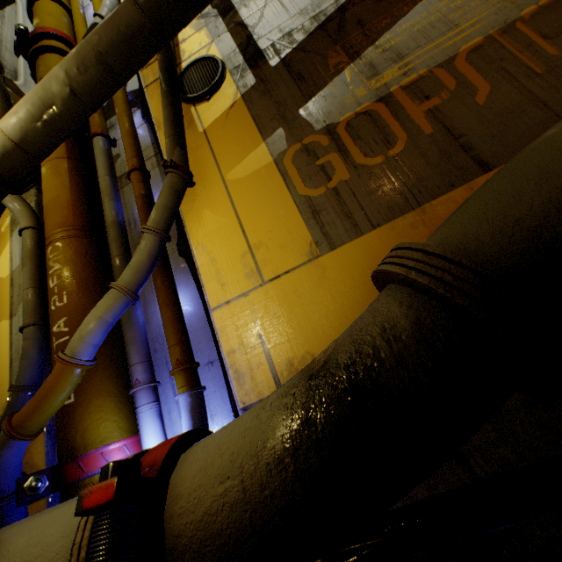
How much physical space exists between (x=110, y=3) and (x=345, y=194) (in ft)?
19.0

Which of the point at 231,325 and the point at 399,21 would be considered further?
the point at 399,21

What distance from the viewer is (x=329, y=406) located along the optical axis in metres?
1.26

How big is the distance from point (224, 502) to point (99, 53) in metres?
4.22

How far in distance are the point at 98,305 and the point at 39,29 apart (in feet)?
21.8

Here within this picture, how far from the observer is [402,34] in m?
3.28

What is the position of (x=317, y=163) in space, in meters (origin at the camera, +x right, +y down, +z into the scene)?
(0.41, -1.31, 3.14)

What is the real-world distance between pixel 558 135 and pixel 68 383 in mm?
3952

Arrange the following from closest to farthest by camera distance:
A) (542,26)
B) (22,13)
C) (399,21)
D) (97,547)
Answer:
(97,547) → (542,26) → (399,21) → (22,13)

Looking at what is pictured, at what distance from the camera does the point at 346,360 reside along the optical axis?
4.42 feet

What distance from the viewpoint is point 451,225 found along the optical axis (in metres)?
1.45

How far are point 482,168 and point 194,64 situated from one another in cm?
420

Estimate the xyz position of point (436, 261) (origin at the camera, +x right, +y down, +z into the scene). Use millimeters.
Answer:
(677, -86, 1221)

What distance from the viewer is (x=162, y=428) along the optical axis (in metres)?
3.00

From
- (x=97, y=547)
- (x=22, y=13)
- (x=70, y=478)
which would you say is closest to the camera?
(x=97, y=547)

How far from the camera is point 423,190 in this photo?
270cm

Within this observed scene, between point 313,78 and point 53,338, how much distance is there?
4453 mm

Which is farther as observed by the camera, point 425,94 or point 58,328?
point 58,328

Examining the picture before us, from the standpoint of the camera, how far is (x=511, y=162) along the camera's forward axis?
1.48 m

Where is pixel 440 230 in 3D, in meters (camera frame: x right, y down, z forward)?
(0.85, -0.27, 1.50)

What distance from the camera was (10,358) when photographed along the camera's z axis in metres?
3.78

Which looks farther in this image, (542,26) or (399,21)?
(399,21)

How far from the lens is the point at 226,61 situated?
4.12 m
